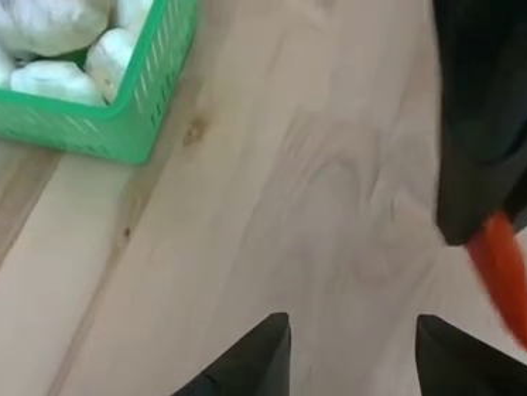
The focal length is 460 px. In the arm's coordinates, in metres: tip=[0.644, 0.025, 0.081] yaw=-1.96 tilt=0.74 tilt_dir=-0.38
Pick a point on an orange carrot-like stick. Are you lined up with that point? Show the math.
Orange carrot-like stick: at (493, 246)
Going straight down, the gripper lands at: (340, 375)
Error right in the picture ≈ 0.037 m
Error up in the picture ≈ 0.024 m
Picture right, in the arm's axes = (cos(yaw), sin(yaw)) = (cos(-1.96), sin(-1.96)) = (-0.379, -0.925)
Picture up, in the arm's axes = (-sin(yaw), cos(yaw)) = (0.925, -0.379)
Move = error right × picture right + error up × picture up = 0.037 × (-0.379, -0.925) + 0.024 × (0.925, -0.379) = (0.008, -0.043) m
New position = tip + move = (0.644, 0.025) + (0.008, -0.043) = (0.652, -0.018) m
Length of the move = √(0.008² + (-0.043)²) = 0.044 m
Lined up (within 0.02 m)? 0.044 ≥ 0.02, so no
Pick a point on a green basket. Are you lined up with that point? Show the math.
Green basket: at (106, 132)
Going straight down, the gripper lands at: (340, 375)
Error right in the picture ≈ -0.088 m
Error up in the picture ≈ 0.083 m
Picture right, in the arm's axes = (cos(yaw), sin(yaw)) = (cos(-1.96), sin(-1.96)) = (-0.379, -0.925)
Picture up, in the arm's axes = (-sin(yaw), cos(yaw)) = (0.925, -0.379)
Move = error right × picture right + error up × picture up = -0.088 × (-0.379, -0.925) + 0.083 × (0.925, -0.379) = (0.110, 0.050) m
New position = tip + move = (0.644, 0.025) + (0.110, 0.050) = (0.754, 0.075) m
Length of the move = √(0.110² + 0.050²) = 0.121 m
Lined up (within 0.02 m)? 0.121 ≥ 0.02, so no
